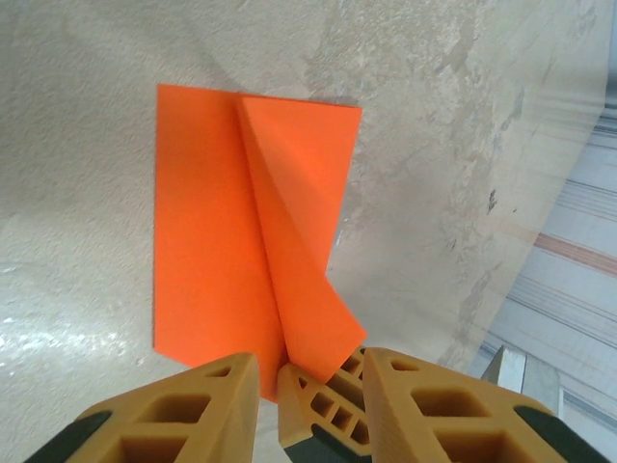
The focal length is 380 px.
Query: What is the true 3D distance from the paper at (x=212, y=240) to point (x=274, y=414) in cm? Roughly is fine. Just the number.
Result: 14
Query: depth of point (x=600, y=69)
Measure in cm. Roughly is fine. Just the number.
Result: 49
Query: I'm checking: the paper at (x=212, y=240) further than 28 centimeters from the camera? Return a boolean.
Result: false
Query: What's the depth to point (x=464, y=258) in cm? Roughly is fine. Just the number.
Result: 39
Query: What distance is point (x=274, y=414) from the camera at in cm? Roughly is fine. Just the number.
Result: 23
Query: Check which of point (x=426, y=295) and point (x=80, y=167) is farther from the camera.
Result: point (x=426, y=295)
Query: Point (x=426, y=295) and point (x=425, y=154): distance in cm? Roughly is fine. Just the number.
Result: 16
